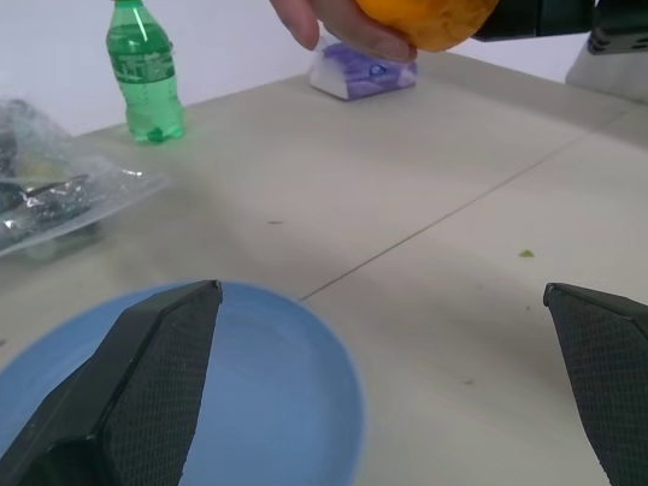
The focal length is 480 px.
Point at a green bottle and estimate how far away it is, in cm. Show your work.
Location: (139, 43)
Opposite edges: (112, 67), (171, 51)
Span in the image = √((171 - 112)² + (67 - 51)²) = 61 px
Physical span ≈ 6.3 cm
Depth = focal length × physical span / span in the image = 480 × 6.3 / 61 = 49.6 cm
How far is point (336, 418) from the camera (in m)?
0.246
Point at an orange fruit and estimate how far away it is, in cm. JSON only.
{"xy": [439, 11], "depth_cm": 17.5}
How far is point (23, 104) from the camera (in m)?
0.470
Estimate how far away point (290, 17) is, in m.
0.199
